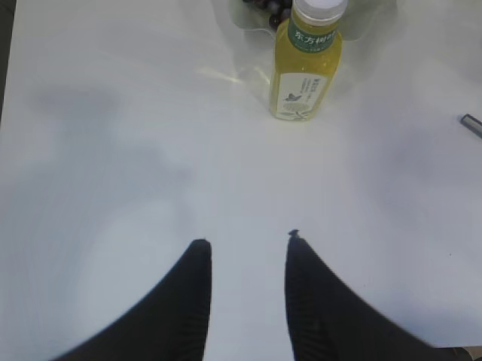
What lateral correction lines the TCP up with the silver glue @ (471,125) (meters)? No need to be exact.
0.27 meters to the right to line up with the silver glue @ (471,125).
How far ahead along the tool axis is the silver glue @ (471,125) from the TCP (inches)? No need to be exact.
Close to 13 inches.
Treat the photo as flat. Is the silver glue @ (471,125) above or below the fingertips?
The silver glue @ (471,125) appears above the fingertips in the photo.
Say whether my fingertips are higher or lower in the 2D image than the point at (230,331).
In the 2D image, the fingertips appear higher than the point at (230,331).
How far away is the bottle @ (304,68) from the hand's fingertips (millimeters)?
Something like 253 millimeters.
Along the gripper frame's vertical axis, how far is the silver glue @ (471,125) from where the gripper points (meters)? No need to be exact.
For the arm to point straight at the silver glue @ (471,125), its up/down shift in the gripper's own frame is 0.04 meters down.
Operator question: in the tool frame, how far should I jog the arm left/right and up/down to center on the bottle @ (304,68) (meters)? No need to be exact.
The in-plane displacement from the gripper axis to the bottle @ (304,68) amounts to 0.05 meters to the right and 0.04 meters up.
